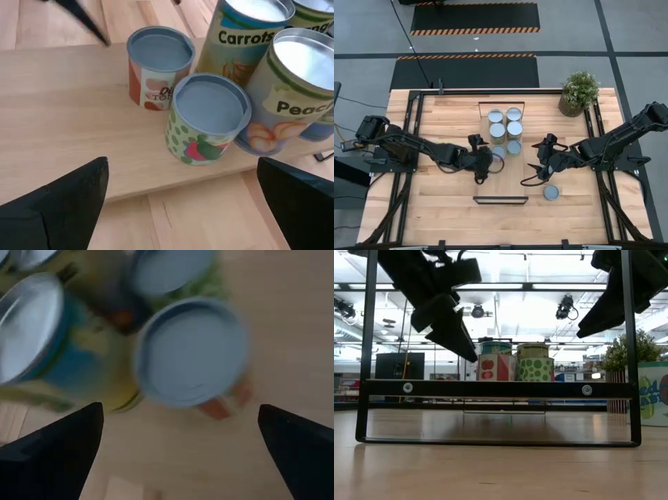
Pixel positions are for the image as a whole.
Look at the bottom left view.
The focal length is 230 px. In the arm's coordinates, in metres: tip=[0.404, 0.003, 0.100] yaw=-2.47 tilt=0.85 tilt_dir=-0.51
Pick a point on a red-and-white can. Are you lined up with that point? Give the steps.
Red-and-white can: pixel (192, 350)
Where the gripper would land if lowered vertically: (213, 435)
Gap right in the picture ≈ 0.004 m
Gap up in the picture ≈ 0.037 m
Picture right, in the arm's axes = (cos(yaw), sin(yaw)) = (cos(-2.47), sin(-2.47)) = (-0.783, -0.622)
Picture up, in the arm's axes = (-sin(yaw), cos(yaw)) = (0.622, -0.783)
Move = gap right × picture right + gap up × picture up = 0.004 × (-0.783, -0.622) + 0.037 × (0.622, -0.783) = (0.020, -0.031) m
Target = tip + move = (0.404, 0.003) + (0.020, -0.031) = (0.424, -0.028) m
Length of the move = √(0.020² + (-0.031)²) = 0.037 m
Lined up (within 0.02 m)? 0.037 ≥ 0.02, so no
